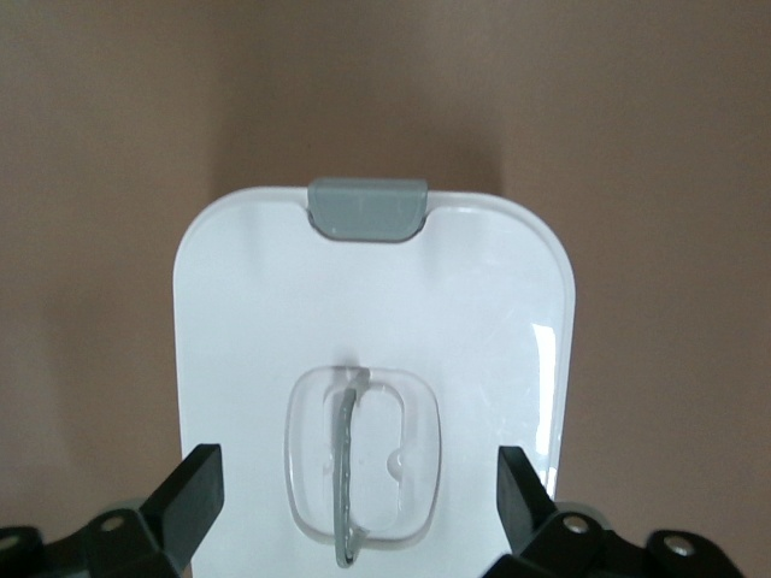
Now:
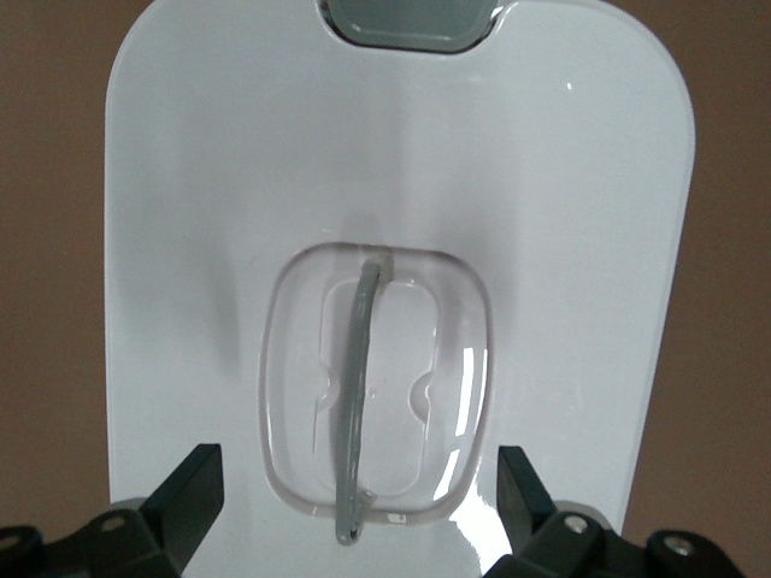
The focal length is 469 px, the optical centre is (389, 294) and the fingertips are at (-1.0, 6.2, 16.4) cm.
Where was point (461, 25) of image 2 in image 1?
[402, 224]
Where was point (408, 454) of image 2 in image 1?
[388, 502]
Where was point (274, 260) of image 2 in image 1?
[289, 378]
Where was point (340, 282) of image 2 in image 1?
[334, 390]
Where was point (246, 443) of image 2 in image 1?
[279, 497]
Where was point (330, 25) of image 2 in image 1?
[316, 229]
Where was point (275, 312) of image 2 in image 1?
[292, 410]
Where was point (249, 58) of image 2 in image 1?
[265, 251]
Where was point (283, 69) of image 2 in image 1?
[288, 257]
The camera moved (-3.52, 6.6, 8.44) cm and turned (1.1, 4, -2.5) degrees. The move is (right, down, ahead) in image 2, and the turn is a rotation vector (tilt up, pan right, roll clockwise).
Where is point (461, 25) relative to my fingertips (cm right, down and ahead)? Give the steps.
In image 1: (402, 224)
Lens distortion: small
Corrected for the turn = (402, 224) rotated by (-1.1, -4, 2.5) degrees = (372, 233)
Shift in y = 233 - 25 = 208 px
Pixels from centre = 233 - 294 = -61 px
Depth = (focal length * move down - pixels from centre * move ahead) / shift = (469 * 6.6 - (-61) * 8.44) / 208 = (3095.4 - (-514.84)) / 208 = 3610.24 / 208 = 17.4 cm
Right of the camera = (x - centre x) * depth / focal length = (461 - 389) * 17.4 / 469 = 2.7 cm
Down from the camera = (y - centre y) * depth / focal length = (25 - 294) * 17.4 / 469 = -10.0 cm
Offset = (right, down, depth) - fingertips = (2.7, -10.0, 17.4) - (-1.0, 6.2, 16.4) = (3.7, -16.2, 1.0) cm
Is that point where the fingertips would close? no
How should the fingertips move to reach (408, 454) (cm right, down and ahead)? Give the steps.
In image 1: (388, 502)
Lens distortion: small
Corrected for the turn = (388, 502) rotated by (-1.1, -4, 2.5) degrees = (346, 513)
Shift in x = 346 - 408 = -62 px
Pixels from centre = 346 - 389 = -43 px
Depth = (focal length * move right - pixels from centre * move ahead) / shift = (469 * (-3.52) - (-43) * 8.44) / (-62) = (-1650.88 - (-362.92)) / (-62) = -1287.96 / (-62) = 20.8 cm
Right of the camera = (x - centre x) * depth / focal length = (408 - 389) * 20.8 / 469 = 0.8 cm
Down from the camera = (y - centre y) * depth / focal length = (454 - 294) * 20.8 / 469 = 7.1 cm
Offset = (right, down, depth) - fingertips = (0.8, 7.1, 20.8) - (-1.0, 6.2, 16.4) = (1.8, 0.9, 4.4) cm
Is that point where the fingertips would close? no
